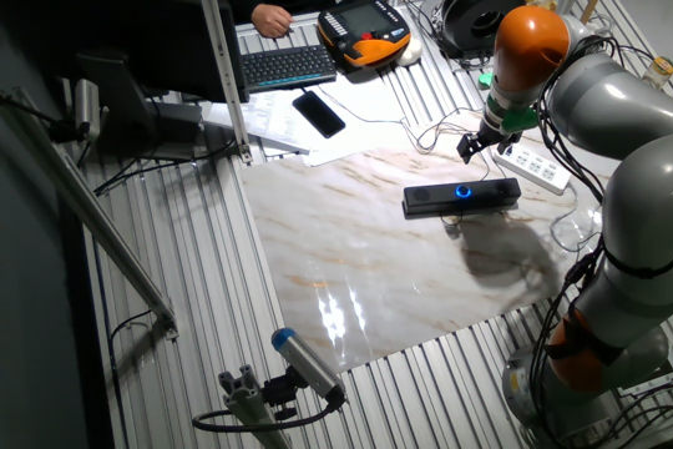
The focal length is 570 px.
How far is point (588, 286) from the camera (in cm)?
94.1
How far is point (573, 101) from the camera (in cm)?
85.7
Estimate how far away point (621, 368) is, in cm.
94.2
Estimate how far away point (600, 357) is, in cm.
92.5
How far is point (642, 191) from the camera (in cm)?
70.9
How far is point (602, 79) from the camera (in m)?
0.84
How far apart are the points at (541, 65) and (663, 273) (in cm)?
40.8
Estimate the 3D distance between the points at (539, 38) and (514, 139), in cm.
38.4
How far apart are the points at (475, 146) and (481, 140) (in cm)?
3.2
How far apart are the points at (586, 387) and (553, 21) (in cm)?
62.4
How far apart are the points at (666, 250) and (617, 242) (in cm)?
6.2
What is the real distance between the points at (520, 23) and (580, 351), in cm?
55.7
